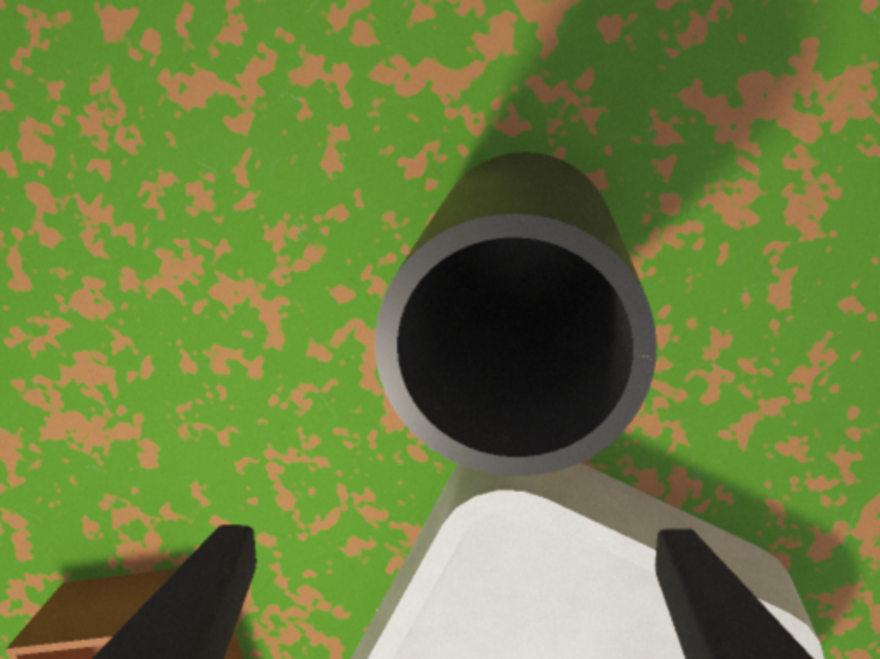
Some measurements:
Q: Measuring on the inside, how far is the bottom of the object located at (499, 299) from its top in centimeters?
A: 9
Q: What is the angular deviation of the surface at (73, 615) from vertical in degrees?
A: 0
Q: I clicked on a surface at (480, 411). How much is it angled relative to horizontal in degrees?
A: 90
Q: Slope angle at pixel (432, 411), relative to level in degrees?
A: 89
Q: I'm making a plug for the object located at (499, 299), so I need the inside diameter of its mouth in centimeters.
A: 5
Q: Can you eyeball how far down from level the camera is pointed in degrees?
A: 69
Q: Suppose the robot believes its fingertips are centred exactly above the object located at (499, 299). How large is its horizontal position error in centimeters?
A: 1
